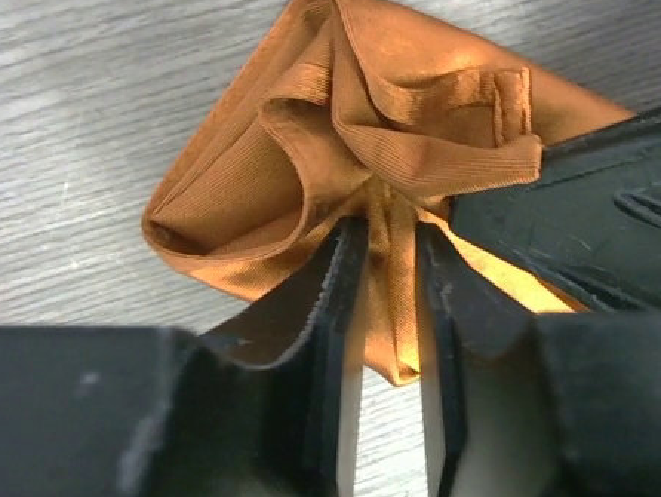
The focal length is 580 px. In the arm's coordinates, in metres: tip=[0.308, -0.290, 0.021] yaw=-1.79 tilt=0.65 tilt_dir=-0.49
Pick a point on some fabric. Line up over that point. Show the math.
Fabric: at (368, 107)
Going straight down, the gripper lands at: (388, 233)
Offset right in the picture ~ -0.009 m
Offset up in the picture ~ 0.036 m
Picture right, in the arm's axes = (cos(yaw), sin(yaw)) = (cos(-1.79), sin(-1.79)) = (-0.217, -0.976)
Picture up, in the arm's axes = (-sin(yaw), cos(yaw)) = (0.976, -0.217)
Move = offset right * picture right + offset up * picture up = -0.009 * (-0.217, -0.976) + 0.036 * (0.976, -0.217) = (0.037, 0.001) m
New position = tip + move = (0.308, -0.290) + (0.037, 0.001) = (0.345, -0.289) m
Length of the move = sqrt(0.037**2 + 0.001**2) = 0.037 m
Lined up already (within 0.02 m)? 0.037 >= 0.02, so no
